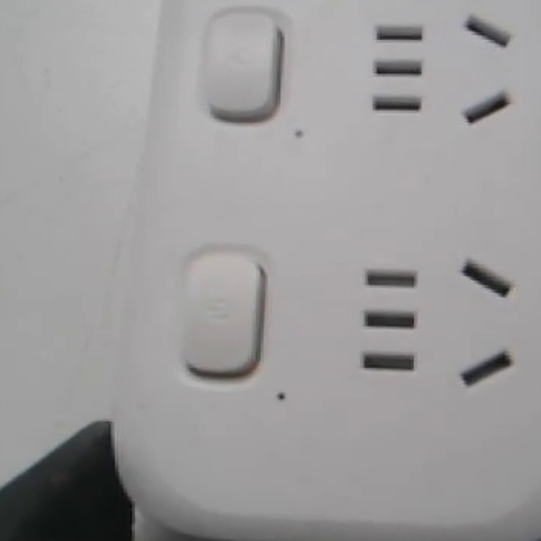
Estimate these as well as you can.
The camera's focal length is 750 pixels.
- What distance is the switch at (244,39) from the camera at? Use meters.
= 0.110
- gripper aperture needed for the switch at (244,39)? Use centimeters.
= 1.1
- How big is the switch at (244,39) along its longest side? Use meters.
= 0.017
